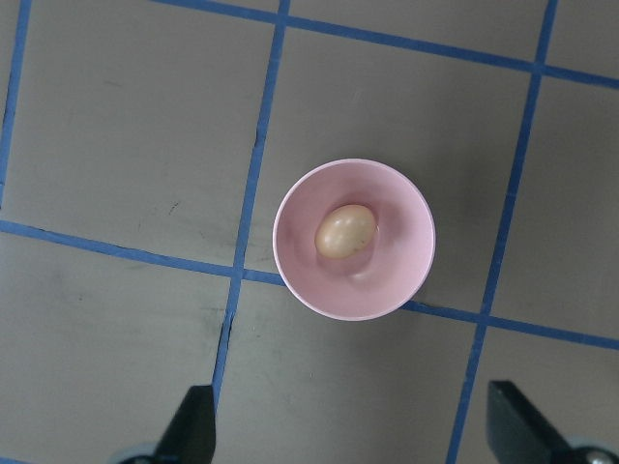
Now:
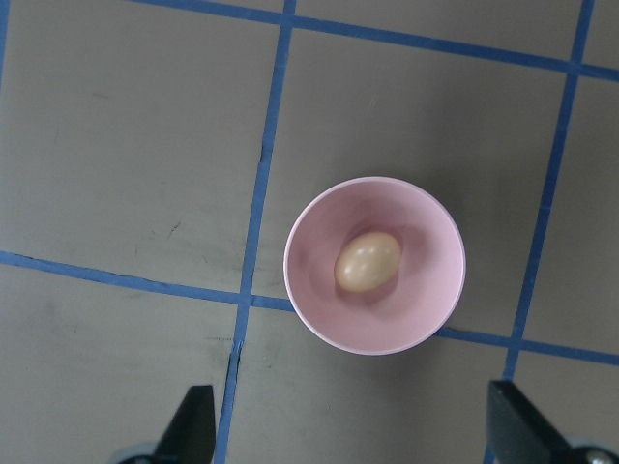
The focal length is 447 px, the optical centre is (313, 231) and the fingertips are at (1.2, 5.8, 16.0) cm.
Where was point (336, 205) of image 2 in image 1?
[319, 183]
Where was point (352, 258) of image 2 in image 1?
[331, 228]
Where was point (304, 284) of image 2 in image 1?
[290, 256]
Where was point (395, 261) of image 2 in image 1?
[370, 232]
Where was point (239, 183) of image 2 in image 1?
[235, 165]
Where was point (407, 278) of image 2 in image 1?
[382, 250]
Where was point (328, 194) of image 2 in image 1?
[313, 174]
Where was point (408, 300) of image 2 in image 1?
[383, 270]
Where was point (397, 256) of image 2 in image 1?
[372, 228]
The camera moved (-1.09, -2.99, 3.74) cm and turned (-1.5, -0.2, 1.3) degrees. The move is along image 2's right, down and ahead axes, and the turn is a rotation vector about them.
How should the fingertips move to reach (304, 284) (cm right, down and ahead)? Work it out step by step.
Match in image 1: (290, 256)
Lens distortion: small
Corrected for the turn = (290, 256) rotated by (1.5, 0.2, -1.3) degrees = (292, 245)
Parallax in y = 245 - 284 = -39 px
Pixels from centre = 245 - 231 = 14 px
Depth = (focal length · move down - pixels from centre · move ahead) / parallax = (447 · (-2.99) - 14 · 3.74) / (-39) = (-1336.53 - 52.36) / (-39) = -1388.89 / (-39) = 35.6 cm
Right of the camera = (x - centre x) · depth / focal length = (304 - 313) · 35.6 / 447 = -0.7 cm
Down from the camera = (y - centre y) · depth / focal length = (284 - 231) · 35.6 / 447 = 4.2 cm
From the fingertips = (right, down, depth) - fingertips = (-0.7, 4.2, 35.6) - (1.2, 5.8, 16.0) = (-1.9, -1.6, 19.6) cm
Would the fingertips close on that exact spot? no
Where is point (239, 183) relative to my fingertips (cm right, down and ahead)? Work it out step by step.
Match in image 1: (235, 165)
Lens distortion: small
Corrected for the turn = (235, 165) rotated by (1.5, 0.2, -1.3) degrees = (235, 155)
Parallax in y = 155 - 183 = -28 px
Pixels from centre = 155 - 231 = -76 px
Depth = (focal length · move down - pixels from centre · move ahead) / parallax = (447 · (-2.99) - (-76) · 3.74) / (-28) = (-1336.53 - (-284.24)) / (-28) = -1052.29 / (-28) = 37.6 cm
Right of the camera = (x - centre x) · depth / focal length = (239 - 313) · 37.6 / 447 = -6.2 cm
Down from the camera = (y - centre y) · depth / focal length = (183 - 231) · 37.6 / 447 = -4.0 cm
From the fingertips = (right, down, depth) - fingertips = (-6.2, -4.0, 37.6) - (1.2, 5.8, 16.0) = (-7.4, -9.8, 21.6) cm
Would the fingertips close on that exact spot? no
